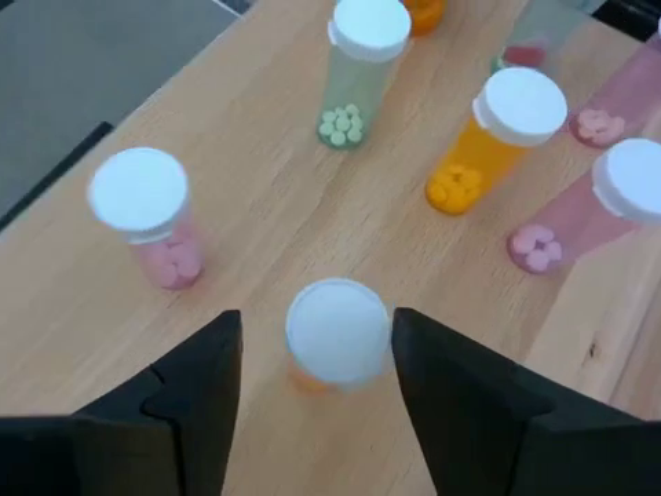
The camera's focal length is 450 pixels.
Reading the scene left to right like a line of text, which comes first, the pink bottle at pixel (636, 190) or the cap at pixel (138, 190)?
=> the cap
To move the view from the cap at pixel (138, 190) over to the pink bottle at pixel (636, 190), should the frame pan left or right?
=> right
